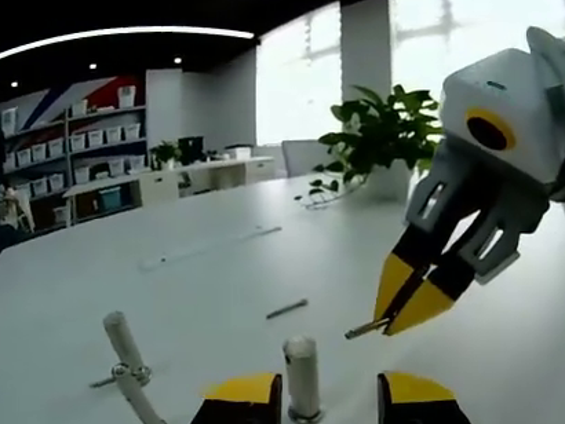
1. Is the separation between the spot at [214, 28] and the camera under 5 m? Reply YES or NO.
YES
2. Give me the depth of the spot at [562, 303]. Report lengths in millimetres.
232 mm from the camera.
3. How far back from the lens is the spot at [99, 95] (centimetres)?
Somewhere near 434.0 cm.
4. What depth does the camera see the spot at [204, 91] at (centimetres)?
Roughly 577.1 cm from the viewpoint.
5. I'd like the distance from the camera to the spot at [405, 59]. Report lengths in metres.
Roughly 2.436 m from the viewpoint.
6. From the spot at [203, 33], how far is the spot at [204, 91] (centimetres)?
About 148.9 cm apart.
